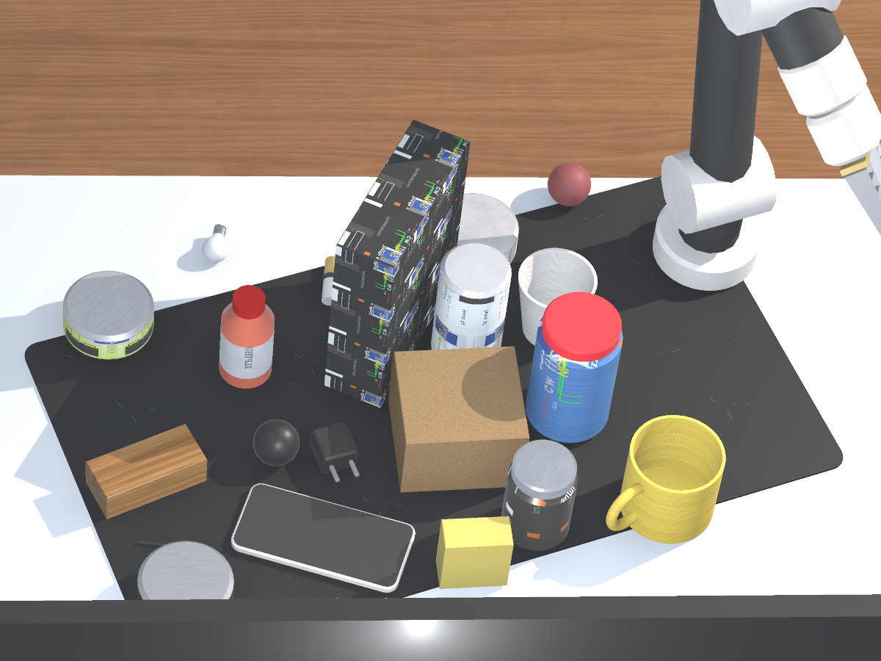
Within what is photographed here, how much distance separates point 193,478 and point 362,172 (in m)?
1.294

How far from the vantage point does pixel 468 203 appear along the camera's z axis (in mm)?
3347

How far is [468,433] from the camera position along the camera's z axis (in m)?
3.124

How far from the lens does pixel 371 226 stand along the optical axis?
3.094 meters

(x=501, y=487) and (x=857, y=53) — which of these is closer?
(x=501, y=487)

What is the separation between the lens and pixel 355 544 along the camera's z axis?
3.123 metres

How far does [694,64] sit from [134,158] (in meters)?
0.753

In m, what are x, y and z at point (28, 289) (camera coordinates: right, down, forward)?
(-0.391, -0.039, 3.287)

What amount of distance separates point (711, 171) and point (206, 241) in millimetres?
486

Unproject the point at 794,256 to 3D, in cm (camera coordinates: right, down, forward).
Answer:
(34.7, -7.2, 338.5)

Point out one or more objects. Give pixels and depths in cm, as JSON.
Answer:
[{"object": "can", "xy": [108, 315], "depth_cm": 322.8}, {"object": "charger", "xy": [334, 449], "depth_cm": 316.5}]

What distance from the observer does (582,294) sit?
315.3 centimetres

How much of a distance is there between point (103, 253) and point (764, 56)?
148.6 cm

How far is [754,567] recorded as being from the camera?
3.154 metres

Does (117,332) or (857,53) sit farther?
(857,53)

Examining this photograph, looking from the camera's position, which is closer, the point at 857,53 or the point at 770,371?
the point at 770,371

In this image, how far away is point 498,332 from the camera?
3230 mm

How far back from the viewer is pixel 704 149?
3.237 m
